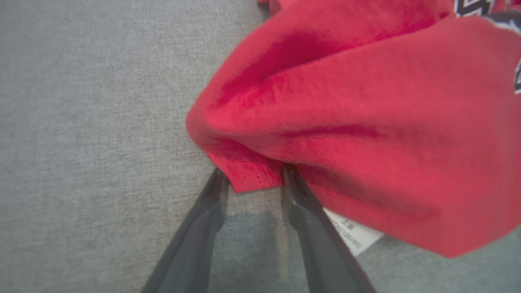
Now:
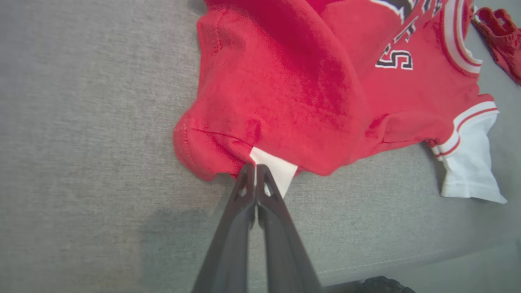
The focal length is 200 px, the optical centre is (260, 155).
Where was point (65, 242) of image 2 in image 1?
out of view
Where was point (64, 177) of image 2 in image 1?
out of view
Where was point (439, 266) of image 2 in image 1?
out of view
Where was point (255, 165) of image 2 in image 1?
moved
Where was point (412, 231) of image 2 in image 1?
out of view
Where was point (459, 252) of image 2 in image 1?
out of view
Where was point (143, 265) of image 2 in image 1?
out of view
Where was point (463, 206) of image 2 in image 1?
out of view
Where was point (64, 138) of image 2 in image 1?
out of view
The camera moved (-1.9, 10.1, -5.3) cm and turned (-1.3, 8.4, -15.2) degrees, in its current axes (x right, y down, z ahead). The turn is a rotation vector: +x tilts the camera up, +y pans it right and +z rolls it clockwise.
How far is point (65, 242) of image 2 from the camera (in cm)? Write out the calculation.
Same point in image 1: out of view, so can't triangulate
Estimated depth ≈ 9.4 cm
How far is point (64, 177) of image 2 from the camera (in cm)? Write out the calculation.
Same point in image 1: out of view, so can't triangulate
Estimated depth ≈ 9.7 cm
